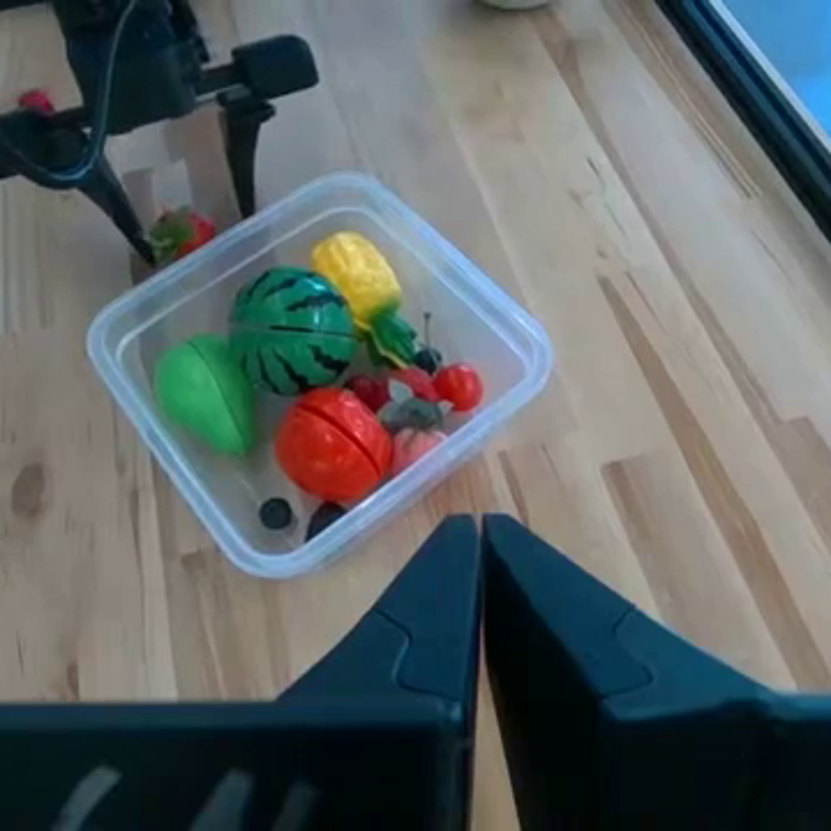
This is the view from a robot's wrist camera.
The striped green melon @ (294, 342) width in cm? 6.1 centimeters.
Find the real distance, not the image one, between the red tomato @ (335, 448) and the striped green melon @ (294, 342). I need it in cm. 5.7 centimeters.
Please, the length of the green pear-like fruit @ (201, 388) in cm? 6.0 centimeters.
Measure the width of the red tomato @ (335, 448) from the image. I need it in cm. 5.3 centimeters.
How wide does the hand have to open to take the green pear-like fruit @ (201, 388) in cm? 4.0 centimeters.
